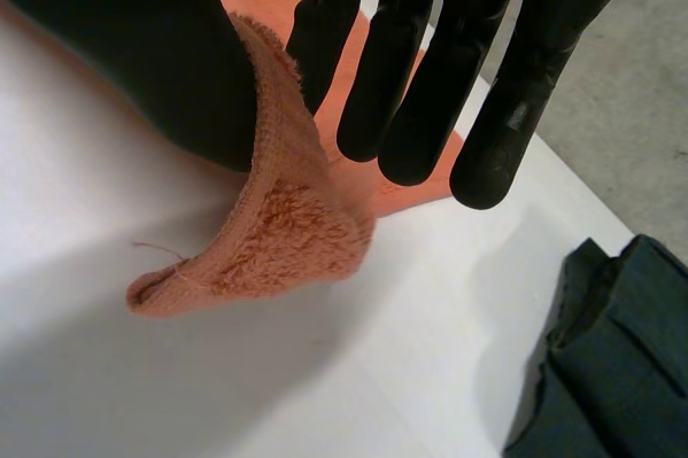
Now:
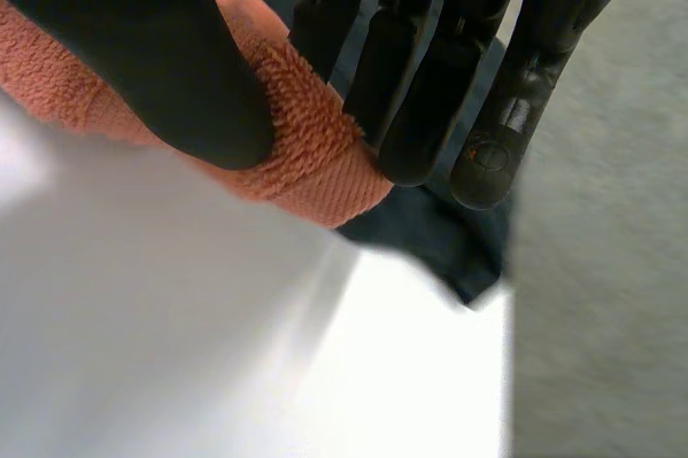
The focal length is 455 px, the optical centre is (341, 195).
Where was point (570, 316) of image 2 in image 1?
out of view
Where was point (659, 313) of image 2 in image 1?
out of view
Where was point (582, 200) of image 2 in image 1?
out of view
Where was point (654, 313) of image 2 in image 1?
out of view
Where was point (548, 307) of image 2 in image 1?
out of view
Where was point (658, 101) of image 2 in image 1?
out of view
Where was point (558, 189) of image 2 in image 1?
out of view
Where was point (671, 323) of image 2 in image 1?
out of view
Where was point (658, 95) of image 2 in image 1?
out of view
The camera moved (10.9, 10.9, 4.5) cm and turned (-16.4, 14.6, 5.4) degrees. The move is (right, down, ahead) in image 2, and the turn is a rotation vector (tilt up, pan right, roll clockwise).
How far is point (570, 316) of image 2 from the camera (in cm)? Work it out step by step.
In image 1: out of view, so can't triangulate
Depth ~ 84.4 cm
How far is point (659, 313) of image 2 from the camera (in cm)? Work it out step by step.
In image 1: out of view, so can't triangulate
Depth ~ 78.1 cm
